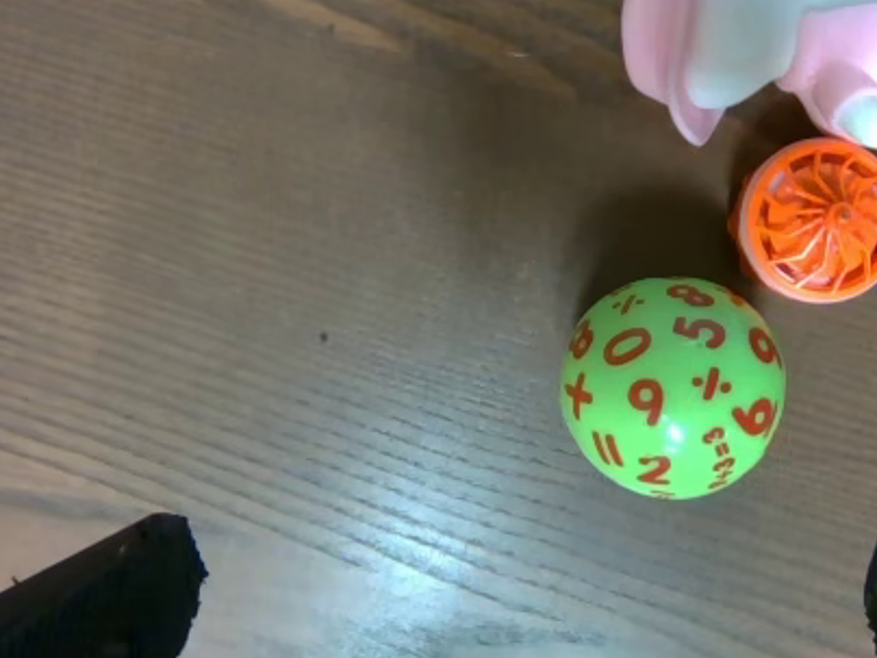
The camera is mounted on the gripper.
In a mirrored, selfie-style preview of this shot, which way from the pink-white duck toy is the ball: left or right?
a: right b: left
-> a
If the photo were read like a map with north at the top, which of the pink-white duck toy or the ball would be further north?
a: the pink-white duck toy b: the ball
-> a
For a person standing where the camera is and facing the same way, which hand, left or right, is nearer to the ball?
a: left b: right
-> b
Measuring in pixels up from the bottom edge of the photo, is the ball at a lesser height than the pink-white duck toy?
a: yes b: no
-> a
